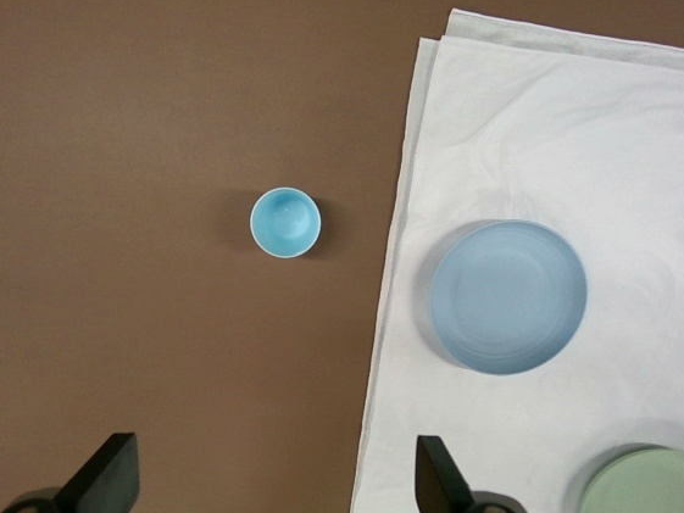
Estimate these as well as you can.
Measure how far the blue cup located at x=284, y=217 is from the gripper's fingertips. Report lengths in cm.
about 44.6 cm
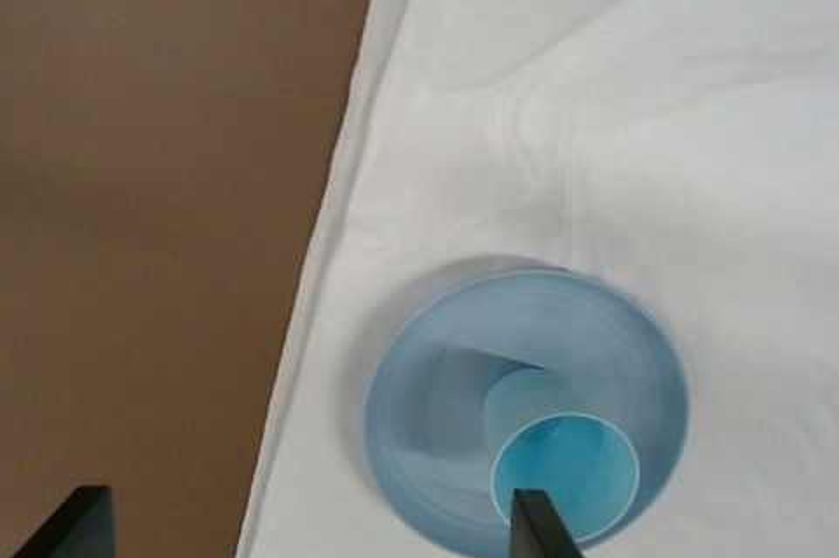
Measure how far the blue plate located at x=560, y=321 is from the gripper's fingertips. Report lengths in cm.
about 28.2 cm
